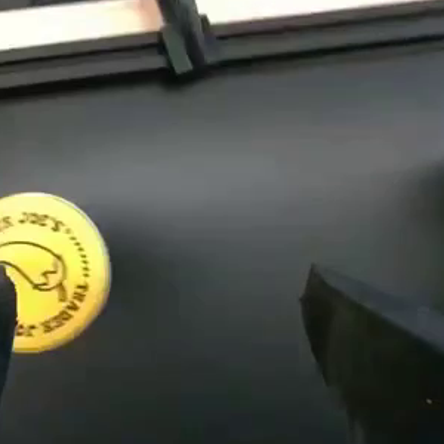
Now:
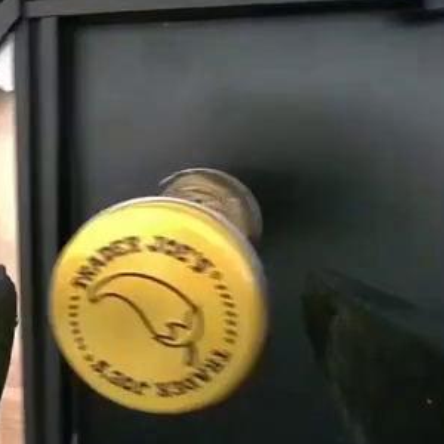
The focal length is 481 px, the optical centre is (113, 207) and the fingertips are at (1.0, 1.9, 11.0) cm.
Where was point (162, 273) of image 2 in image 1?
[31, 237]
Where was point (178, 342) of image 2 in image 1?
[51, 286]
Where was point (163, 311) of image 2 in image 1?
[36, 265]
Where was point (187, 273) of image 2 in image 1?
[48, 233]
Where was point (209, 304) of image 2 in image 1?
[67, 251]
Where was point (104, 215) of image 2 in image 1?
out of view
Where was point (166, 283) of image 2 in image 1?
[35, 243]
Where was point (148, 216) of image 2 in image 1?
[15, 201]
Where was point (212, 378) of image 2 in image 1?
[79, 307]
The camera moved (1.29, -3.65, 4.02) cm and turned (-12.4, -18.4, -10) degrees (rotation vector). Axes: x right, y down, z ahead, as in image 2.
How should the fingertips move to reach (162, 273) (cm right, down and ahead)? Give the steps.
In image 1: (31, 237)
Lens distortion: small
Without the rotation = (31, 237) rotated by (12.4, 18.4, 10) degrees = (192, 131)
Shift in y = 131 − 273 = -142 px
Pixels from centre = 131 − 207 = -76 px
Depth = (focal length × move down − pixels from centre × move ahead) ÷ shift = (481 × (-3.65) − (-76) × 4.02) ÷ (-142) = (-1755.65 − (-305.52)) ÷ (-142) = -1450.13 ÷ (-142) = 10.2 cm
Right of the camera = (x − centre x) × depth ÷ focal length = (162 − 113) × 10.2 ÷ 481 = 1.0 cm
Down from the camera = (y − centre y) × depth ÷ focal length = (273 − 207) × 10.2 ÷ 481 = 1.4 cm
From the fingertips = (right, down, depth) − fingertips = (1.0, 1.4, 10.2) − (1.0, 1.9, 11.0) = (0.0, -0.5, -0.8) cm
If I closed now, would that point be between the fingertips? yes
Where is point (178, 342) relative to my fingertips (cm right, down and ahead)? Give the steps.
In image 1: (51, 286)
Lens distortion: small
Without the rotation = (51, 286) rotated by (12.4, 18.4, 10) degrees = (203, 183)
Shift in y = 183 − 342 = -159 px
Pixels from centre = 183 − 207 = -24 px
Depth = (focal length × move down − pixels from centre × move ahead) ÷ shift = (481 × (-3.65) − (-24) × 4.02) ÷ (-159) = (-1755.65 − (-96.48)) ÷ (-159) = -1659.17 ÷ (-159) = 10.4 cm
Right of the camera = (x − centre x) × depth ÷ focal length = (178 − 113) × 10.4 ÷ 481 = 1.4 cm
Down from the camera = (y − centre y) × depth ÷ focal length = (342 − 207) × 10.4 ÷ 481 = 2.9 cm
From the fingertips = (right, down, depth) − fingertips = (1.4, 2.9, 10.4) − (1.0, 1.9, 11.0) = (0.4, 1.0, -0.6) cm
If I closed now, would that point be between the fingertips? yes
